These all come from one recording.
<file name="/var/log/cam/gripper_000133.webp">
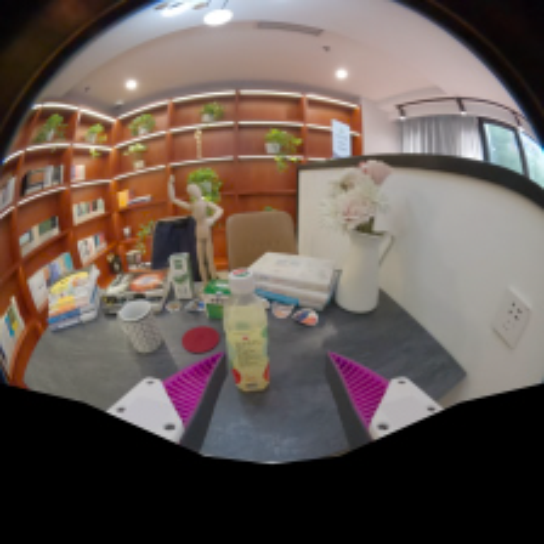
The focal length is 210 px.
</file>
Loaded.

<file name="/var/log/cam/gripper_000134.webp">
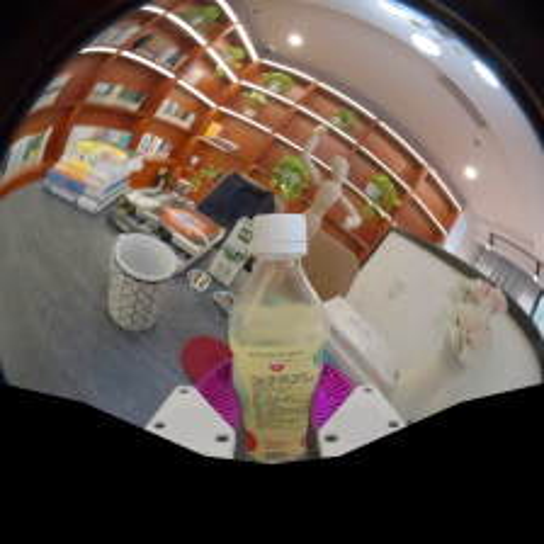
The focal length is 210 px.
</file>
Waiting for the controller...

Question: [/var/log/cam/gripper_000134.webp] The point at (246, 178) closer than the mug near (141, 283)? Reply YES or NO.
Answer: NO

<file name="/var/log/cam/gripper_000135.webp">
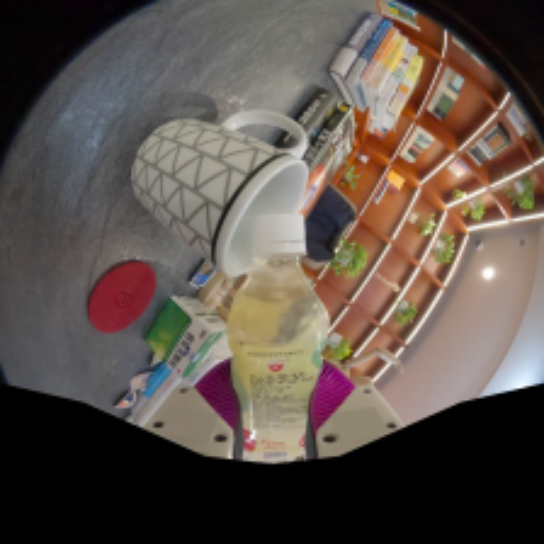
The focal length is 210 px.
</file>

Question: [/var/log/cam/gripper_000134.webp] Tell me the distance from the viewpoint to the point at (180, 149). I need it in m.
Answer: about 2.139 m

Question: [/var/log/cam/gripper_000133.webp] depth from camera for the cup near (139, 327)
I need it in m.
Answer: about 0.367 m

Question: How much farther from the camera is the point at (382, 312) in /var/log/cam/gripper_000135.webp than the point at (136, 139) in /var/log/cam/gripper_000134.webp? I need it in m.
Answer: 0.945 m

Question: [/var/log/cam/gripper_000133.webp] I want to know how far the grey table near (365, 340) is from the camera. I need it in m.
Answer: about 0.442 m

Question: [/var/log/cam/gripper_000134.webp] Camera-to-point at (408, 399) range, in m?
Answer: about 0.313 m

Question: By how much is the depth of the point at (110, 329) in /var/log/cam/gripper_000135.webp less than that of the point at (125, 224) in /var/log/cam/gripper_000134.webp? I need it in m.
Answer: 0.171 m

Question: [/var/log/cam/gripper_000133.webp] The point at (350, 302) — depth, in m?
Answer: about 0.539 m

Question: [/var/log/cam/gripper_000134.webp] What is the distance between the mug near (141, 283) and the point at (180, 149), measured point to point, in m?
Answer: about 2.680 m

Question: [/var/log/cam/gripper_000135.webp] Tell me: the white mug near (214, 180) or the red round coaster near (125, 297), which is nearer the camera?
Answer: the white mug

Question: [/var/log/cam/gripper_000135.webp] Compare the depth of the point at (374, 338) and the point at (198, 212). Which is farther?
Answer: the point at (374, 338)

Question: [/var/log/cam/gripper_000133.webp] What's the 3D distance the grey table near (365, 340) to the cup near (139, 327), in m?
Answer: about 0.501 m

